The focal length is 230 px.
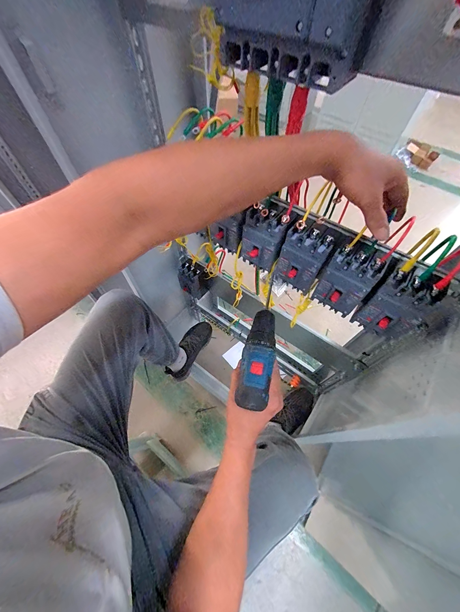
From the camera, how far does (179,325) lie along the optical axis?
114.2cm

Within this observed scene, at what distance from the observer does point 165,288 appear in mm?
926

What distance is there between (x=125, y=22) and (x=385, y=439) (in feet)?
4.161

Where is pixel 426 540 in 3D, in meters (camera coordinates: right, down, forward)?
(0.479, 0.573, 0.571)

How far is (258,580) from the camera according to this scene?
0.830m

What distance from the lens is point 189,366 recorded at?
97.4cm

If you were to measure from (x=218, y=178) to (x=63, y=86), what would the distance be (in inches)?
16.92

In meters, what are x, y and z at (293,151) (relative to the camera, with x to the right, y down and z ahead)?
(0.066, -0.161, 0.243)

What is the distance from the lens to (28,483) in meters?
0.210

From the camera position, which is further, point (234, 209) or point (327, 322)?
point (327, 322)

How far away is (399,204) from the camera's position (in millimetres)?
334

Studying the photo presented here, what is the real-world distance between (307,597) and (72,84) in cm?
154.3

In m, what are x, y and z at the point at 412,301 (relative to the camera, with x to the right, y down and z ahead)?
(0.267, -0.007, 0.342)

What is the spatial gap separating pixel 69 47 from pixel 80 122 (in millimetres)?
179

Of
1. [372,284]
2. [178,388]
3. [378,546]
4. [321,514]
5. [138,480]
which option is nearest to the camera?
[372,284]

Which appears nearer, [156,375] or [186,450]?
[186,450]

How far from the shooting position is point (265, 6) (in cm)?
21.3

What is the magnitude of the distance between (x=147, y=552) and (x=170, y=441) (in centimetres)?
74.1

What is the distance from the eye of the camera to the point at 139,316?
59.7 centimetres

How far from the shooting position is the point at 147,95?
0.475 m

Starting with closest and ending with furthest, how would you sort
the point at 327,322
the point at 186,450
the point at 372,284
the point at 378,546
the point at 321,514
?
the point at 372,284 < the point at 378,546 < the point at 321,514 < the point at 186,450 < the point at 327,322

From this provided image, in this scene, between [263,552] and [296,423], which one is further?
[296,423]

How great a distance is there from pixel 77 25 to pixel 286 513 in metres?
0.792
